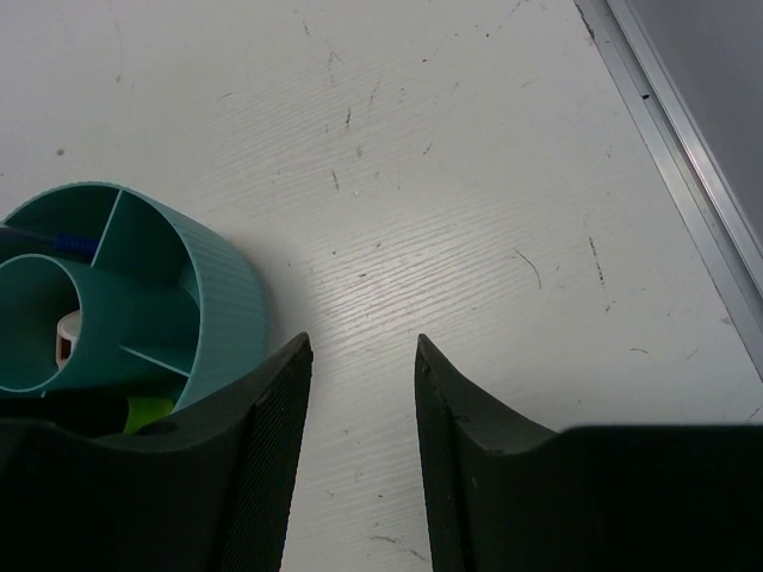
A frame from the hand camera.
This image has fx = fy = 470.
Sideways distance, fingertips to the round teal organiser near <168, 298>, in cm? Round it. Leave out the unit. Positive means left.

+12

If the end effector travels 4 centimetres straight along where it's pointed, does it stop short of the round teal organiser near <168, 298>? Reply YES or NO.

YES

